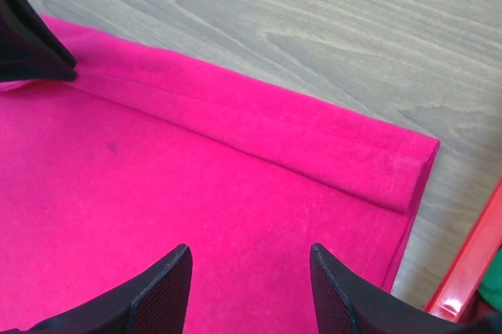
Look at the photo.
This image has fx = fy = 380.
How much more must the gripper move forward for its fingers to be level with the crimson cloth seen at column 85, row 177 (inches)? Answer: Roughly 5.9 inches ahead of the tips.
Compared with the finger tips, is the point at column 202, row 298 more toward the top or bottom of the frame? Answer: The point at column 202, row 298 is closer to the bottom edge than the finger tips.
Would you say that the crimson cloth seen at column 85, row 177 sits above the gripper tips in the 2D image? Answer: Yes.
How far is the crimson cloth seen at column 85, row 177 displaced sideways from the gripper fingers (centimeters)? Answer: From here, 14.9 centimeters left.
